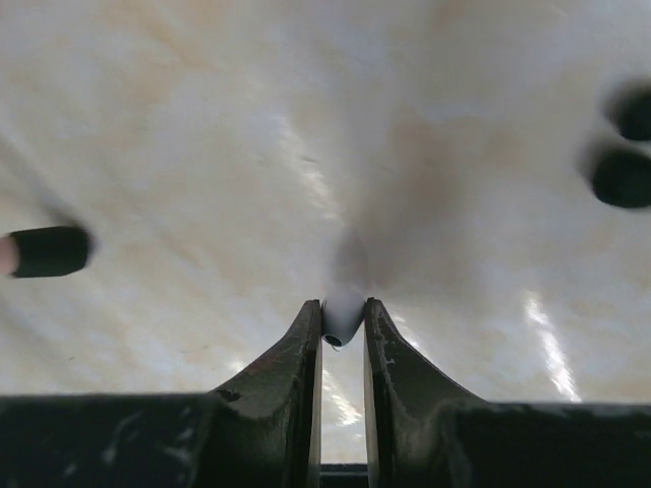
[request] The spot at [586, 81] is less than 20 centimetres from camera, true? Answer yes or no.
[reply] yes
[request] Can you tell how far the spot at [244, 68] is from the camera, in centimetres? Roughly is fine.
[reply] 12 centimetres
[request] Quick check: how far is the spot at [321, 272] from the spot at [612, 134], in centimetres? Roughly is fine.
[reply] 10 centimetres
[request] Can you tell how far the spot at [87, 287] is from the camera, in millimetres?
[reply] 211 millimetres
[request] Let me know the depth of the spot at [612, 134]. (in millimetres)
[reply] 100 millimetres
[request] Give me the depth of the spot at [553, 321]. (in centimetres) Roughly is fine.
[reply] 14 centimetres
